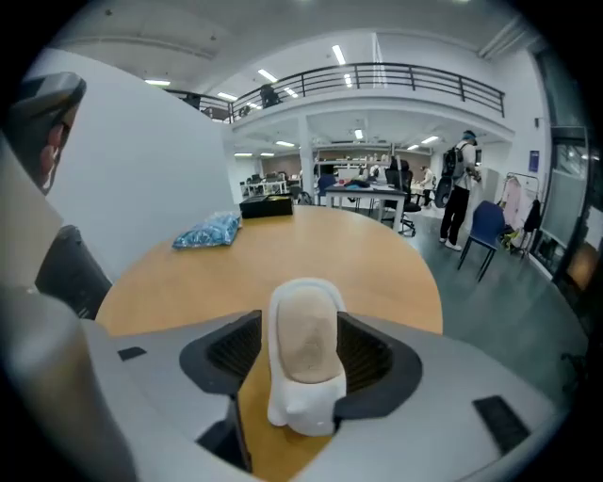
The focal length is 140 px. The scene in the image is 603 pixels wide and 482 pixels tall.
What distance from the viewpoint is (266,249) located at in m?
0.376

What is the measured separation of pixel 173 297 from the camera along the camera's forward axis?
218 mm

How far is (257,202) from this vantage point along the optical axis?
619mm

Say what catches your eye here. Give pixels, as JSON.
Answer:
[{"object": "white soap dish", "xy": [302, 412]}]

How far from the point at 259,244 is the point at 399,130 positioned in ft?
16.171

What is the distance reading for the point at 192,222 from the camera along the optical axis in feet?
5.526

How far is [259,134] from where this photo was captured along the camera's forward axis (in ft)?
11.716

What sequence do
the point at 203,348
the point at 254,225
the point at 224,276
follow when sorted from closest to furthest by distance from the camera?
the point at 203,348 < the point at 224,276 < the point at 254,225

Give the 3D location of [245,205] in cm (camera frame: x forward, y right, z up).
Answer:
(62.2, -25.4, 16.7)

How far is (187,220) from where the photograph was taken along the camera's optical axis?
1608mm

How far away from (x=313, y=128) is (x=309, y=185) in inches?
68.79

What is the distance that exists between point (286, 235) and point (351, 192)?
3.413ft

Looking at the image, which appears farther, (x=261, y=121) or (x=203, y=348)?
(x=261, y=121)

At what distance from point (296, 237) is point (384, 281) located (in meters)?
0.271

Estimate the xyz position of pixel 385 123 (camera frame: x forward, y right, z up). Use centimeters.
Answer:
(269.8, 218.4, 303.0)

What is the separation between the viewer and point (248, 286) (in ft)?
0.830

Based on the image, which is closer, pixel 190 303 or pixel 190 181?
pixel 190 303

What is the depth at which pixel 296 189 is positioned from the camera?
3.644 m
